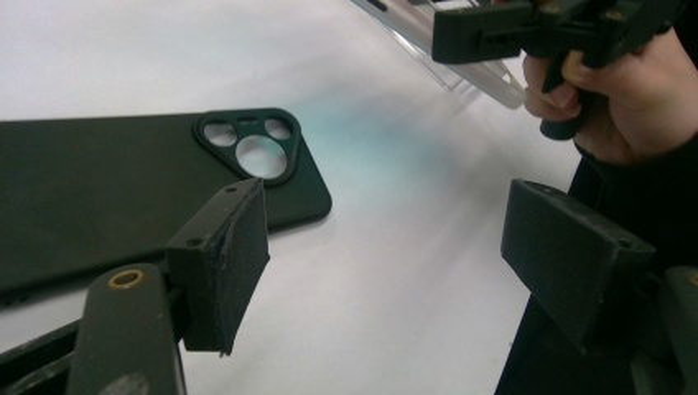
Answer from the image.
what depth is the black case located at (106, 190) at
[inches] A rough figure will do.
about 6 inches
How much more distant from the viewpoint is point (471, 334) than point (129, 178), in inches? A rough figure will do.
about 2 inches
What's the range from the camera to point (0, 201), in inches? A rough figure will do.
about 5 inches
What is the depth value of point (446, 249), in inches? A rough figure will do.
about 10 inches
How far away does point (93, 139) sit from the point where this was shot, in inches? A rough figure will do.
about 6 inches
